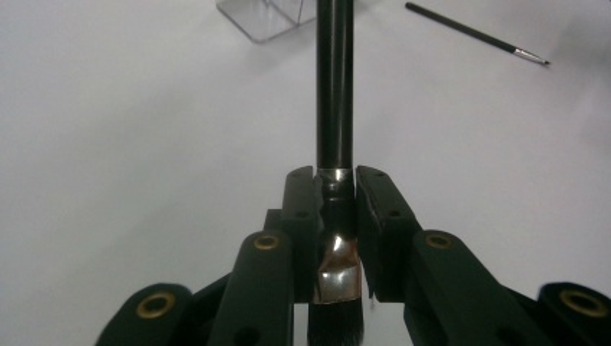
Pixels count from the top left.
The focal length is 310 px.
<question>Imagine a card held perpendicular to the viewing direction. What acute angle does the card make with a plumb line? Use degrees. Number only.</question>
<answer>60</answer>
